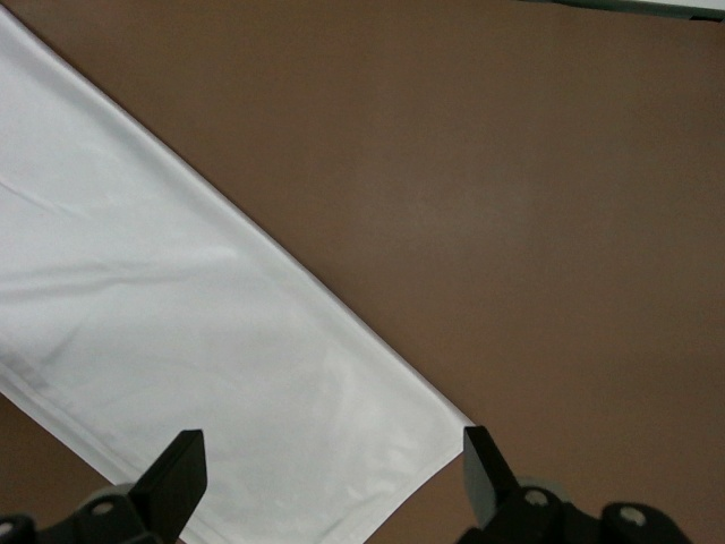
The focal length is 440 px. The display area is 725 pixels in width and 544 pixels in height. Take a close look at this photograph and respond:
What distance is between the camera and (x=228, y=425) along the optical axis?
0.461 metres

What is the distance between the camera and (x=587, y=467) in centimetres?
47.9

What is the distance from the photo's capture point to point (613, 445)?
47.7cm

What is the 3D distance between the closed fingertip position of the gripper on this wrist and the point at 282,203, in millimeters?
318

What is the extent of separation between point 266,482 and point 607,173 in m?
0.489

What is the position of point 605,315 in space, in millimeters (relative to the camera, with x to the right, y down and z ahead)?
(256, 45, 464)

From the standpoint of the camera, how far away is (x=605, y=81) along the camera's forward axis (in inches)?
17.52

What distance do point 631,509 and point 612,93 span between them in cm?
46.5

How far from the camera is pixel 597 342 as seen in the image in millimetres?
465

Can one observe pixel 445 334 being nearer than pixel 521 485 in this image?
No

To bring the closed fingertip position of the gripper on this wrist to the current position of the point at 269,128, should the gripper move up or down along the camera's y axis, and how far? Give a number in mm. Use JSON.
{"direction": "up", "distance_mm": 206}

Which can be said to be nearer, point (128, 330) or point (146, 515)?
point (146, 515)

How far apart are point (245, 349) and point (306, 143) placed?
220 mm

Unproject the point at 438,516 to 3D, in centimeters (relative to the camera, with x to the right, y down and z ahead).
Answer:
(8.2, 27.0, 48.5)

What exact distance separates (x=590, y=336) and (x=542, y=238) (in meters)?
0.118

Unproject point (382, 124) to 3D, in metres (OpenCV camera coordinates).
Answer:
(0.017, -0.152, 0.446)

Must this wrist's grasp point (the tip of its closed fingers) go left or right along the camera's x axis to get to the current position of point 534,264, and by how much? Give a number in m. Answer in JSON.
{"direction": "right", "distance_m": 0.187}

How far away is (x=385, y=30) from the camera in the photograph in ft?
1.442

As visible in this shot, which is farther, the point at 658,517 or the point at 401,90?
the point at 401,90

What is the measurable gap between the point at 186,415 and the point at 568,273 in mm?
427

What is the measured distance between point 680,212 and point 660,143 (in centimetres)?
7.5

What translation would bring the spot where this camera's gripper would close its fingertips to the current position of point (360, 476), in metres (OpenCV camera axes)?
(0.006, 0.163, 0.316)

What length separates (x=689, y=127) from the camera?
1.478 ft

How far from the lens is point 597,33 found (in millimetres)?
443

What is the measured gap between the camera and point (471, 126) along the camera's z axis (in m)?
0.447
